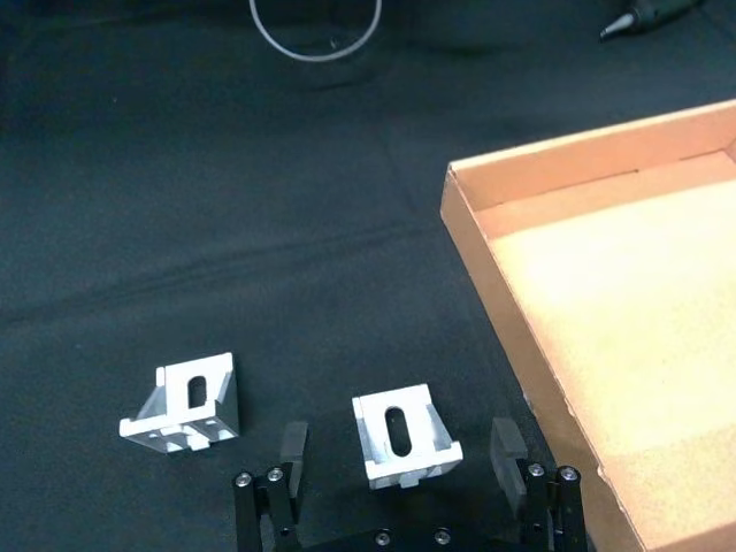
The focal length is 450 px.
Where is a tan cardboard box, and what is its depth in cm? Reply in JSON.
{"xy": [593, 236], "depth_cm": 25.8}
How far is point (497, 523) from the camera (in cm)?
18.6
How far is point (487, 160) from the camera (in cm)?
23.5
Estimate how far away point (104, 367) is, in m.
0.22
